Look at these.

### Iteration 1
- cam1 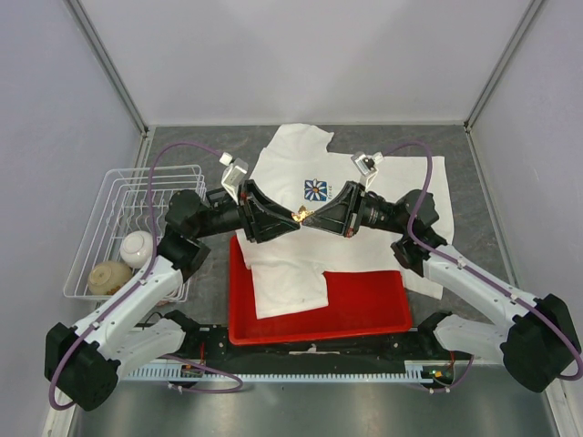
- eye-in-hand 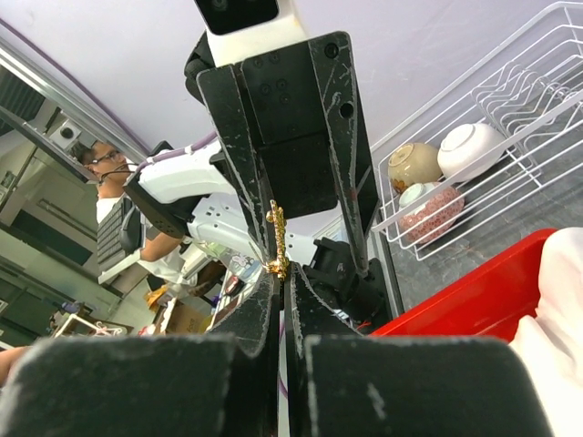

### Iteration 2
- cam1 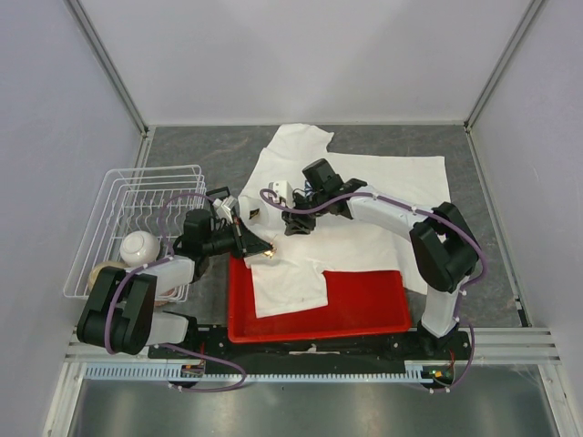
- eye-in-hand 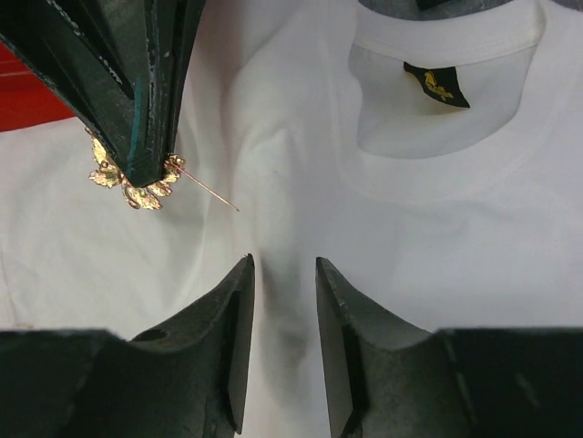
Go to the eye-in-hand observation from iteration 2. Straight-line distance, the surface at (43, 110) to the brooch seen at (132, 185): 15 cm.
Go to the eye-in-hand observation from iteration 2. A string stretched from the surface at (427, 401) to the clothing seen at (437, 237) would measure 20 cm.
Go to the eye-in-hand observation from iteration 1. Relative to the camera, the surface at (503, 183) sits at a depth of 54 cm.
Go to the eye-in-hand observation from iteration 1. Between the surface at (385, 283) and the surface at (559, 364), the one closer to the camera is the surface at (559, 364).
